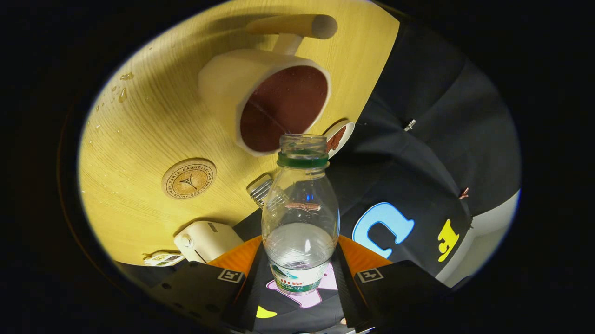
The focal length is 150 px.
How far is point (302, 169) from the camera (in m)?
0.091
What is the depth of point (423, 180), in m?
0.713
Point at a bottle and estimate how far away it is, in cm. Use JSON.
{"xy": [300, 222], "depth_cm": 9.3}
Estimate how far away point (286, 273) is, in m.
0.099
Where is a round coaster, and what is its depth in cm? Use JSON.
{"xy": [188, 178], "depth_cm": 19.4}
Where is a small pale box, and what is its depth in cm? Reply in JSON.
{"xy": [207, 240], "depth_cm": 24.7}
